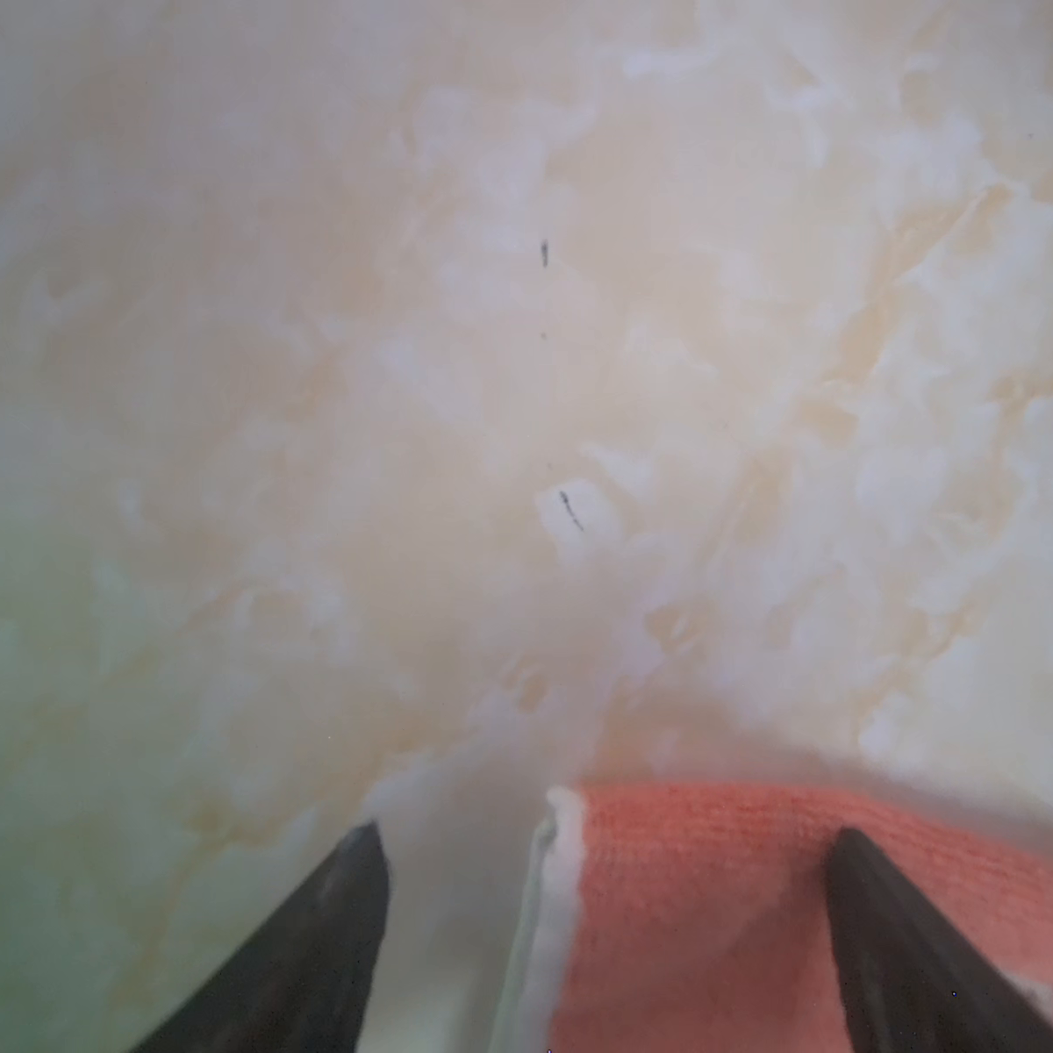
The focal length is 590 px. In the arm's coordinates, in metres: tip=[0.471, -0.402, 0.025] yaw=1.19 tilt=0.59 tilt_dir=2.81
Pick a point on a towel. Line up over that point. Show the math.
Towel: pixel (672, 952)
Going straight down, the gripper lands at: (598, 856)
Offset right in the image ≈ 0.012 m
Offset up in the image ≈ -0.014 m
Image right, in the arm's axes = (cos(yaw), sin(yaw)) = (cos(1.19), sin(1.19)) = (0.372, 0.928)
Image up, in the arm's axes = (-sin(yaw), cos(yaw)) = (-0.928, 0.372)
Move = offset right × image right + offset up × image up = 0.012 × (0.372, 0.928) + (-0.014) × (-0.928, 0.372) = (0.017, 0.006) m
Target = tip + move = (0.471, -0.402) + (0.017, 0.006) = (0.488, -0.396) m
Distance to move = √(0.017² + 0.006²) = 0.018 m
Lined up before the move (within 0.02 m)? 0.018 < 0.02, so yes
